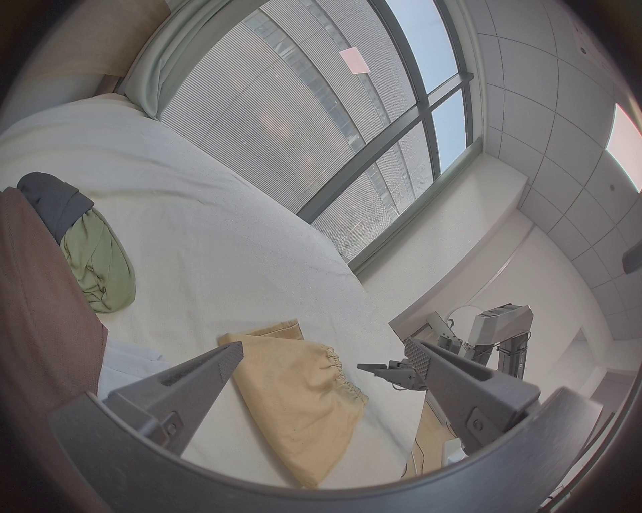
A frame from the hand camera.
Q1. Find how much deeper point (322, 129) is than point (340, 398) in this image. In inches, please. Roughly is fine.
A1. 32

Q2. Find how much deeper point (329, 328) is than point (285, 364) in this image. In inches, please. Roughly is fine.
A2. 10

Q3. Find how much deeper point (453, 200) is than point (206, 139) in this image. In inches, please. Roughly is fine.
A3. 40

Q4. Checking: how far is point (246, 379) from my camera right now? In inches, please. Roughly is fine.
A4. 8

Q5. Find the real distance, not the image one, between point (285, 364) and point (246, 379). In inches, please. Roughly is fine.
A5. 3

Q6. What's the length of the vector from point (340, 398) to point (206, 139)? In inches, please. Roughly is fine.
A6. 51

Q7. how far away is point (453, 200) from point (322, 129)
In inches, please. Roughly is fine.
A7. 71

